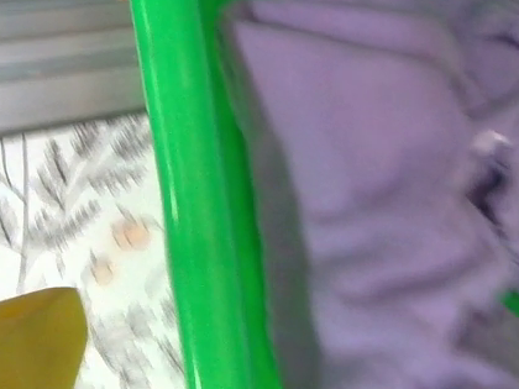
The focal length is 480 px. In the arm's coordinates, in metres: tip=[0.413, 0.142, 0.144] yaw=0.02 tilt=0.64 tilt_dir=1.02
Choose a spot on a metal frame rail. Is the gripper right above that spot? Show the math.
Metal frame rail: pixel (8, 43)
Where the gripper would land: (197, 230)
Gap right in the image ≈ -0.077 m
Gap up in the image ≈ 0.081 m
Image right, in the arm's axes = (cos(yaw), sin(yaw)) = (cos(0.02), sin(0.02)) = (1.000, 0.020)
Image up, in the arm's axes = (-sin(yaw), cos(yaw)) = (-0.020, 1.000)
Move = gap right * image right + gap up * image up = -0.077 * (1.000, 0.020) + 0.081 * (-0.020, 1.000) = (-0.079, 0.079) m
Goal = tip + move = (0.413, 0.142) + (-0.079, 0.079) = (0.334, 0.221) m
Distance to move = sqrt((-0.079)^2 + 0.079^2) = 0.112 m
Lined up (within 0.02 m)? 0.112 >= 0.02, so no
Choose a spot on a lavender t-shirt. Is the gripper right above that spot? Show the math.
Lavender t-shirt: pixel (392, 204)
Where the gripper would land: (197, 230)
Gap right in the image ≈ 0.062 m
Gap up in the image ≈ 0.013 m
Image right, in the arm's axes = (cos(yaw), sin(yaw)) = (cos(0.02), sin(0.02)) = (1.000, 0.020)
Image up, in the arm's axes = (-sin(yaw), cos(yaw)) = (-0.020, 1.000)
Move = gap right * image right + gap up * image up = 0.062 * (1.000, 0.020) + 0.013 * (-0.020, 1.000) = (0.062, 0.014) m
Goal = tip + move = (0.413, 0.142) + (0.062, 0.014) = (0.475, 0.156) m
Distance to move = sqrt(0.062^2 + 0.014^2) = 0.064 m
Lined up (within 0.02 m)? 0.064 >= 0.02, so no
